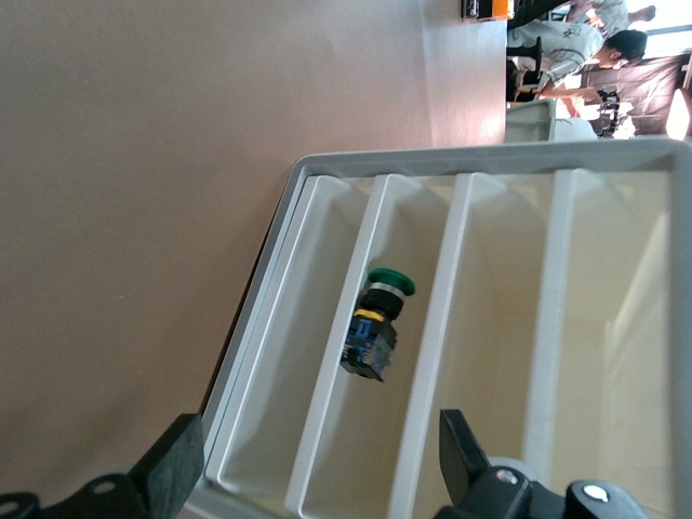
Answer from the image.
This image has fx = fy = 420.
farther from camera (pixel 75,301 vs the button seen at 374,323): button seen at 374,323
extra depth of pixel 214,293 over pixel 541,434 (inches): 3
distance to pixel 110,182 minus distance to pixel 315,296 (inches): -5
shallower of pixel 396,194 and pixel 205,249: pixel 205,249
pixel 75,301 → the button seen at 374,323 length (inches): 7
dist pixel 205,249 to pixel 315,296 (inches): 4
